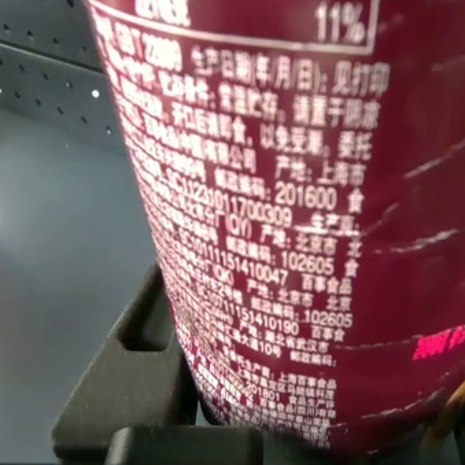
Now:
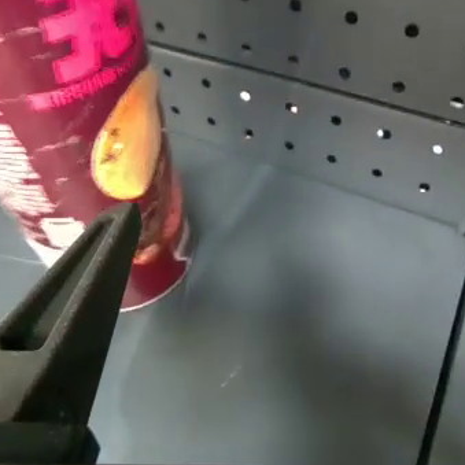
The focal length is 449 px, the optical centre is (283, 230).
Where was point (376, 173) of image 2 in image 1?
out of view
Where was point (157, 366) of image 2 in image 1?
out of view
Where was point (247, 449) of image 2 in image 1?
out of view
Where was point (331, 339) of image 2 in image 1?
out of view
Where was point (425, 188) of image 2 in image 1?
out of view
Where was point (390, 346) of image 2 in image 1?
out of view
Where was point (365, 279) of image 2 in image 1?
out of view
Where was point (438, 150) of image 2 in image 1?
out of view
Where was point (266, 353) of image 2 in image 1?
out of view
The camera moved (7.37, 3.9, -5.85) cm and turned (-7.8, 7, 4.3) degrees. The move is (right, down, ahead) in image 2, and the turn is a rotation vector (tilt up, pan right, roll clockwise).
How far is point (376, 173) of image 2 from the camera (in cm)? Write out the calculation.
In image 1: out of view, so can't triangulate
Depth: about 23.7 cm
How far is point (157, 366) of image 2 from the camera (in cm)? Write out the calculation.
In image 1: out of view, so can't triangulate
Depth: about 19.2 cm
